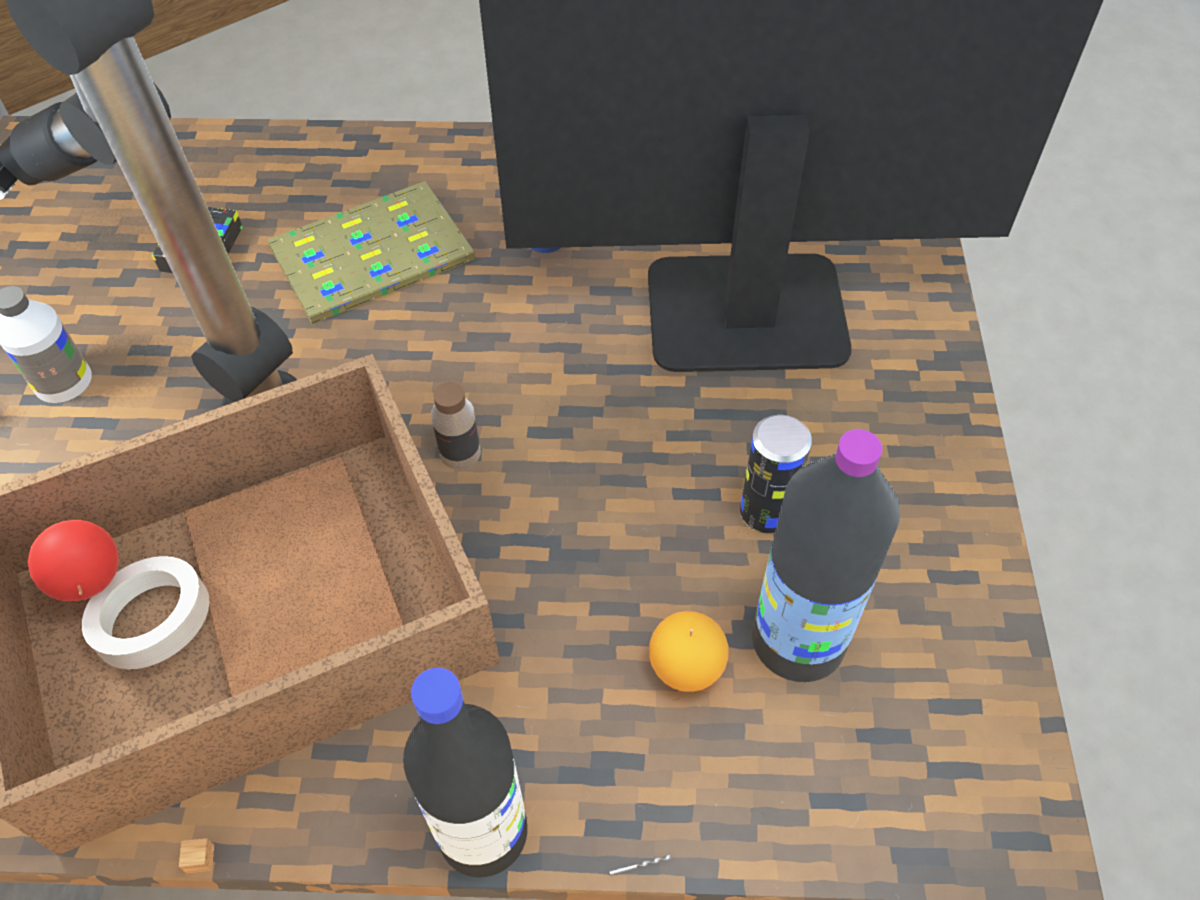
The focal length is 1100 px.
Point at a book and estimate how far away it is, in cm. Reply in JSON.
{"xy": [370, 251], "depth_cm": 130.4}
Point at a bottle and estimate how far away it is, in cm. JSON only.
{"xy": [41, 347], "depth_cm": 113.0}
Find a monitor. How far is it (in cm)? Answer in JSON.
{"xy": [768, 144], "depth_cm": 102.3}
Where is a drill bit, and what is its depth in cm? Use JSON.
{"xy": [637, 865], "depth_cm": 90.9}
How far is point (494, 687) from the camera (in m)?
1.00
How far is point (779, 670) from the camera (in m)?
1.00
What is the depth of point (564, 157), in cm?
106.3
